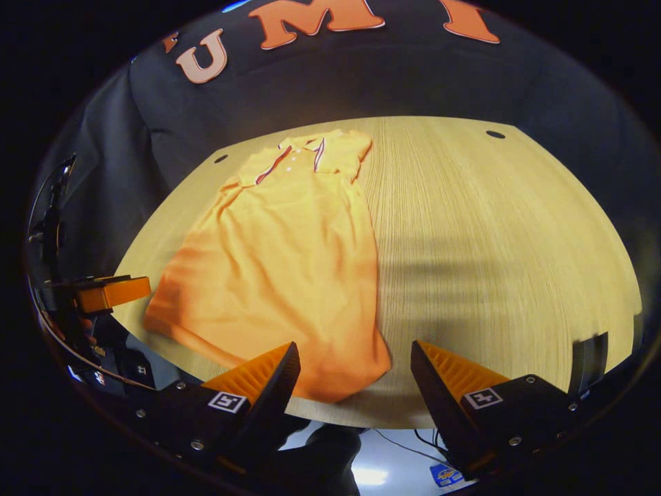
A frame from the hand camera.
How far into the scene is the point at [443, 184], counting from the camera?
292 mm
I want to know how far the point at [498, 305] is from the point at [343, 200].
246 mm
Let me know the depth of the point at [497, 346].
136 mm
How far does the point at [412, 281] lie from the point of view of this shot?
207 mm
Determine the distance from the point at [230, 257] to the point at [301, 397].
210 mm
